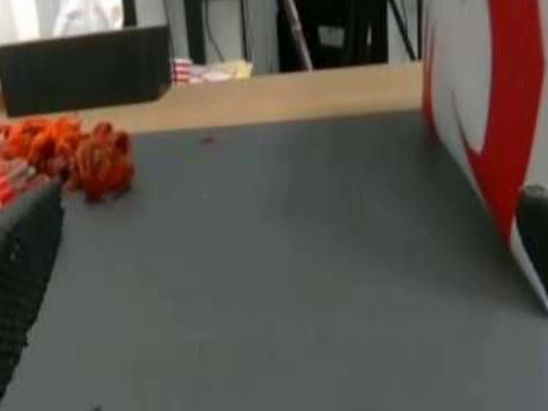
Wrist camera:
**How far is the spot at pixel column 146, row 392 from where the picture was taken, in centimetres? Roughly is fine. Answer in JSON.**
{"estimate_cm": 24}

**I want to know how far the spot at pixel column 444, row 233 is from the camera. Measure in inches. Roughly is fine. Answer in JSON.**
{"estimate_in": 13}

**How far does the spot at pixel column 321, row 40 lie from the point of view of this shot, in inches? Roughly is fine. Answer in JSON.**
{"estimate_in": 105}

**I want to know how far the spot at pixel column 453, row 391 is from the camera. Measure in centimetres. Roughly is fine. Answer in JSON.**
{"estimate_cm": 22}

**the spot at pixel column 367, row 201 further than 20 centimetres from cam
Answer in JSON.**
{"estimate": true}

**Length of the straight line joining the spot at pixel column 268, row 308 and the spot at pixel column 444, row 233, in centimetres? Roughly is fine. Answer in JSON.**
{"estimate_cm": 12}

